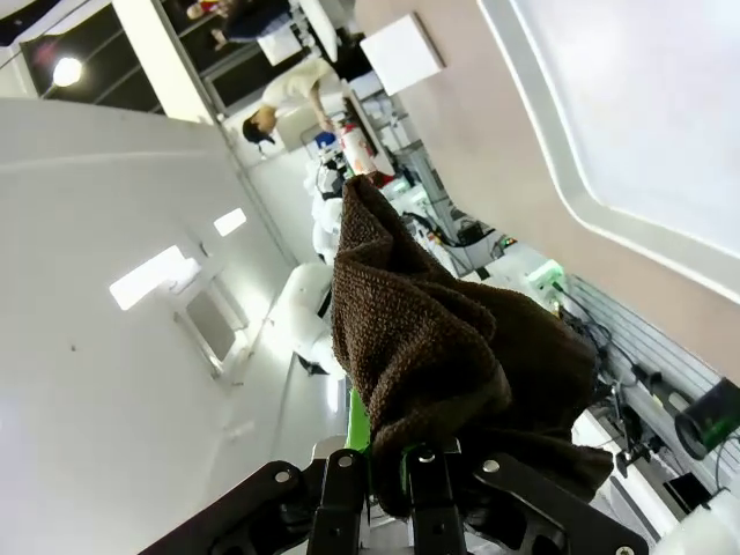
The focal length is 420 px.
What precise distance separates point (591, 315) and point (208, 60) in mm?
5933

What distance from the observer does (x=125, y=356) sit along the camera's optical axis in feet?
7.083

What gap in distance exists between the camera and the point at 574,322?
3.247 feet

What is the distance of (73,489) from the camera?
1370 mm

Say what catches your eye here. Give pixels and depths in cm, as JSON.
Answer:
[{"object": "bunched brown cloth", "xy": [438, 337], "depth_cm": 11.3}]

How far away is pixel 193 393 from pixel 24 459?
56.83 inches

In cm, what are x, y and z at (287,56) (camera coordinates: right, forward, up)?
(-103.8, 468.6, 286.9)

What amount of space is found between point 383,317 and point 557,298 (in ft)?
3.159

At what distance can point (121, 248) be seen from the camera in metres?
2.555

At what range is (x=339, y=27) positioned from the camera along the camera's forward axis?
168.0 centimetres

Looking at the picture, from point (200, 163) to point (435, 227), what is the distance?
3329mm

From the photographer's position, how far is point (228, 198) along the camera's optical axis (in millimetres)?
4922

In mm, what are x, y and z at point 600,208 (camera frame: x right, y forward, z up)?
(221, 359, 73)

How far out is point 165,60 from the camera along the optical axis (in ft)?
15.924

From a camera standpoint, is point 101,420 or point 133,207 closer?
point 101,420

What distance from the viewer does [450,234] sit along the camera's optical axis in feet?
8.117

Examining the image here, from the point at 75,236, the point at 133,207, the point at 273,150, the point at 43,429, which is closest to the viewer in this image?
the point at 43,429

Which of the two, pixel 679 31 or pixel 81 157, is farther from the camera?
pixel 81 157
